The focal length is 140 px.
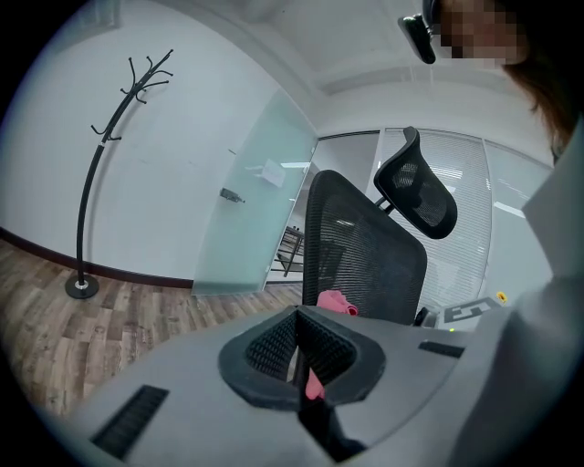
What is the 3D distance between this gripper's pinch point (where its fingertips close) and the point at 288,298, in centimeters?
191.5

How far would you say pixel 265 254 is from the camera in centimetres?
165.0

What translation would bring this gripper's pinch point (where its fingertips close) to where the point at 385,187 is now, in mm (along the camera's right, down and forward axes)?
(168, -146, 119)

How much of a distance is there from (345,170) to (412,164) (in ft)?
4.71

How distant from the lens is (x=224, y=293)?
1.36m

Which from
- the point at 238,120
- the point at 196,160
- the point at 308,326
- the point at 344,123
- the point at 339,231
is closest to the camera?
the point at 308,326

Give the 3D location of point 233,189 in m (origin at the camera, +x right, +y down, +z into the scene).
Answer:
(-0.569, -0.434, 1.189)

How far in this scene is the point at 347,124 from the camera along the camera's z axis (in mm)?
1472

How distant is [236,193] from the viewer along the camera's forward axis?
1.22 metres

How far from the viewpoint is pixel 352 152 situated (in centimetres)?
142.0

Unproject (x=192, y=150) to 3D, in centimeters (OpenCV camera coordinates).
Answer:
(-82.5, -69.3, 87.0)

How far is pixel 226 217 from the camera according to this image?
47.81 inches

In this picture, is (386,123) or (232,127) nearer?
(232,127)

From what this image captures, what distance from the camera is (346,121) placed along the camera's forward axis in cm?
149.0

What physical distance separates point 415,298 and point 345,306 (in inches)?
16.84

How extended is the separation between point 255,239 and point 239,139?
1.04 meters

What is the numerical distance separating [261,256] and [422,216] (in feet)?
5.05

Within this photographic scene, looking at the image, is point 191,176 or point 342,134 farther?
point 342,134

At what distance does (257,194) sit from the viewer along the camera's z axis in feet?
4.52

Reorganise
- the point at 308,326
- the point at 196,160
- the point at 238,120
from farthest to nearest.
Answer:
1. the point at 238,120
2. the point at 196,160
3. the point at 308,326

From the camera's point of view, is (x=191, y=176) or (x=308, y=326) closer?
(x=308, y=326)

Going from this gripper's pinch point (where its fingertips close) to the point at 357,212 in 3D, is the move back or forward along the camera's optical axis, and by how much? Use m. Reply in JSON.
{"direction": "forward", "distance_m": 0.161}

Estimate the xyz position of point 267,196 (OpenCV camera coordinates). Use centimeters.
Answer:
(-28.8, -43.0, 146.6)

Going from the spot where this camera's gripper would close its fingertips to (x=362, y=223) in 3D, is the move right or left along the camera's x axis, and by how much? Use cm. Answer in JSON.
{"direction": "right", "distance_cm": 13.9}

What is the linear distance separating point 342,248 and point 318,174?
134mm

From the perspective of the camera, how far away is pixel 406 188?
9.99 inches

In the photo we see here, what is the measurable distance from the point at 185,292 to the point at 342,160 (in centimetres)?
225.1
